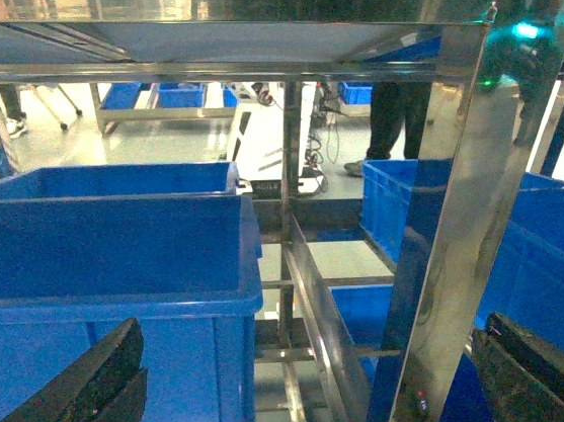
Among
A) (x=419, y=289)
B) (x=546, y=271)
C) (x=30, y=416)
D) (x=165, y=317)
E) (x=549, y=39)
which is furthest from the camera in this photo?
(x=546, y=271)

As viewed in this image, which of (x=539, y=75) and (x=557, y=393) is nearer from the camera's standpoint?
(x=557, y=393)

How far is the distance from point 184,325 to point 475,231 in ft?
0.76

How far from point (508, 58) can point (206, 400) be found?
346mm

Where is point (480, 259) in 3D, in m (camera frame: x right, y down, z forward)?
(0.106, 0.026, 0.219)

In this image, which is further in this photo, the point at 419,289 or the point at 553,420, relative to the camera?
the point at 419,289

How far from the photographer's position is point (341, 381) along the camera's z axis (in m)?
0.53

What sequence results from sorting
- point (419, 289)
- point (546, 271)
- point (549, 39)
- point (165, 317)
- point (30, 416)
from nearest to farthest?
point (30, 416) → point (549, 39) → point (419, 289) → point (165, 317) → point (546, 271)

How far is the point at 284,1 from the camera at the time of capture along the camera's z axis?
0.15 metres

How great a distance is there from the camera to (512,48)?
16.6 cm

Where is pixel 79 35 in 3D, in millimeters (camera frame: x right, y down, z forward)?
(-122, -105, 249)

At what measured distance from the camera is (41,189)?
3.023 feet

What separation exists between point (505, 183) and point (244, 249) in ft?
0.93

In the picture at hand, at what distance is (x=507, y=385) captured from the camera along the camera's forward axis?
88mm

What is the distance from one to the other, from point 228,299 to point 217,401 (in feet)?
0.37

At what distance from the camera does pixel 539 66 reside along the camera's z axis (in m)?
0.17

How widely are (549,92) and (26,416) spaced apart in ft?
0.69

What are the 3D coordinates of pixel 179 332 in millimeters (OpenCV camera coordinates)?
(-84, 101, 333)

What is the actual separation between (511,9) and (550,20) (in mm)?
17

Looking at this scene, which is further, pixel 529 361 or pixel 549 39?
pixel 549 39

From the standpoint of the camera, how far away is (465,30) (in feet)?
0.57

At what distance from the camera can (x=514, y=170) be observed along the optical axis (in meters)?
0.19

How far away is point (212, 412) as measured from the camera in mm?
370
